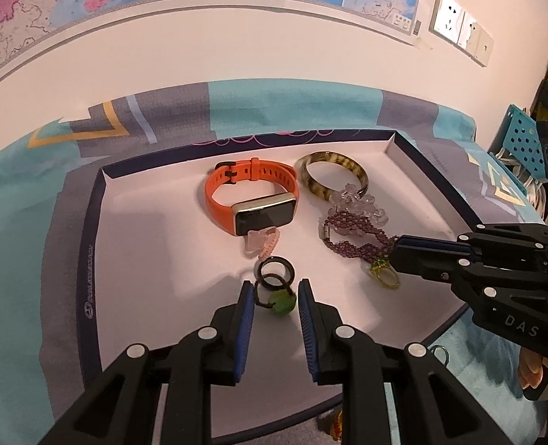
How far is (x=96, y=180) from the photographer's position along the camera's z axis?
0.138 metres

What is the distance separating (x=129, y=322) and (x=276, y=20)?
1.024 feet

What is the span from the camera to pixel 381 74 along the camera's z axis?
291mm

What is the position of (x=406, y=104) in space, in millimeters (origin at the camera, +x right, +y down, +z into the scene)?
(222, -199, 324)

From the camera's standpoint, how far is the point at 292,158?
20.9 cm

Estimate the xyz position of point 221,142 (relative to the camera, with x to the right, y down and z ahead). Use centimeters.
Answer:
(-4.1, -6.3, 17.8)

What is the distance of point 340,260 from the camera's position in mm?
154

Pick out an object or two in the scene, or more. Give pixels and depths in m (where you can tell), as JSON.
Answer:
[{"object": "orange smartwatch", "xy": [251, 201], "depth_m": 0.144}, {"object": "white tray", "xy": [148, 248], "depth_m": 0.142}, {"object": "tortoiseshell bangle", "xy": [331, 174]}, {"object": "pink ring", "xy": [261, 244]}, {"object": "yellow-green ring", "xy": [384, 273]}, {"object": "purple bead bracelet", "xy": [355, 240]}]

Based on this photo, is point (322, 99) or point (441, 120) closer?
point (322, 99)

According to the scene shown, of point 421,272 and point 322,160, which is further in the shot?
point 322,160

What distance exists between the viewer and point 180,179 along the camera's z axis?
18.0 centimetres

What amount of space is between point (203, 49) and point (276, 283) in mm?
248

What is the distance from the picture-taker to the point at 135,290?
0.403ft

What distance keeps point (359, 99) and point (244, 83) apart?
165 mm

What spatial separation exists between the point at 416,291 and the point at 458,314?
4.1cm

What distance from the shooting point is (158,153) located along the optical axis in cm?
16.2

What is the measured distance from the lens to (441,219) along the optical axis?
196 millimetres

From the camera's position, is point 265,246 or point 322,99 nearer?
point 265,246
